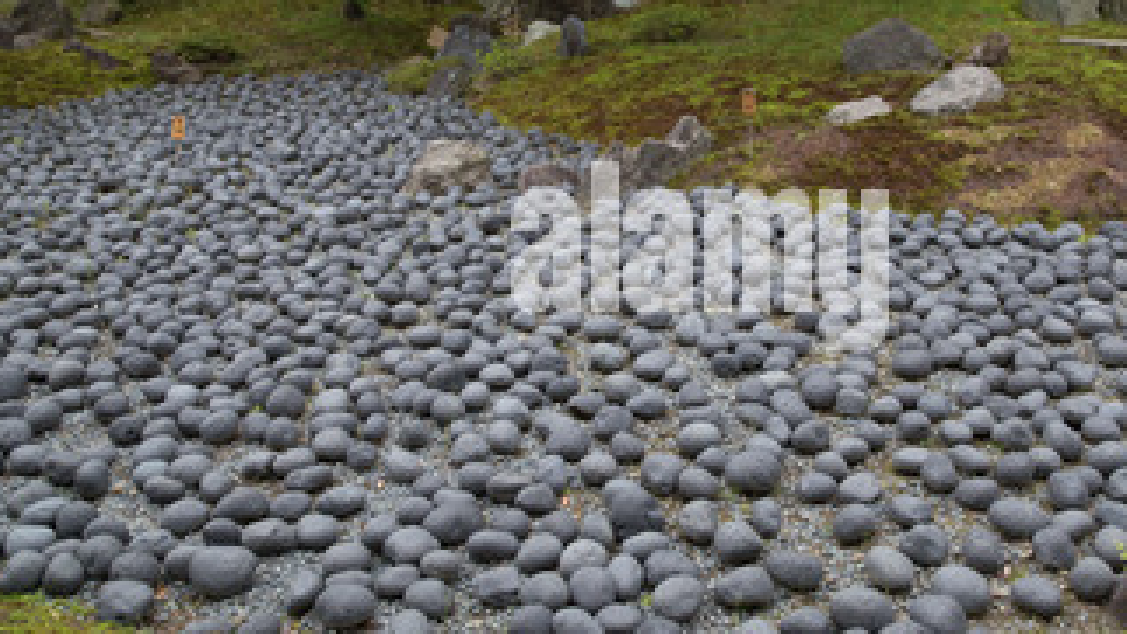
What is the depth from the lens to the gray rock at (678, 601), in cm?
262.5
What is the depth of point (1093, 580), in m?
2.719
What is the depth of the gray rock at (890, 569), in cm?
275.9
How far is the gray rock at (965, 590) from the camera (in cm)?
268.3
